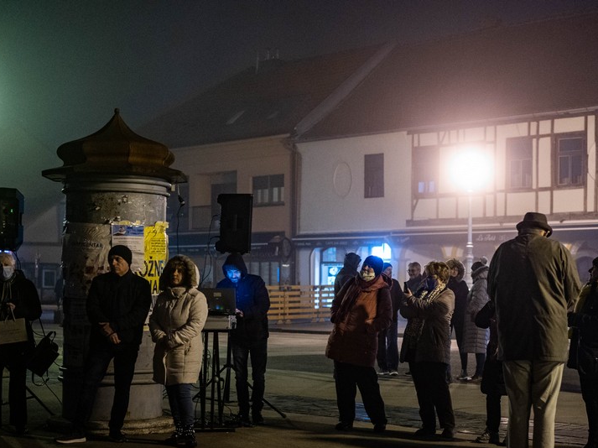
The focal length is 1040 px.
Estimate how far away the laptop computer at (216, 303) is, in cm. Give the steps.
Endpoints: (200, 290), (234, 290)
Real span ≈ 31.3 cm
Span in the image = 234 - 200 = 34 px
Depth = focal length · real span / span in the image = 1040 · 31.3 / 34 = 957.4 cm
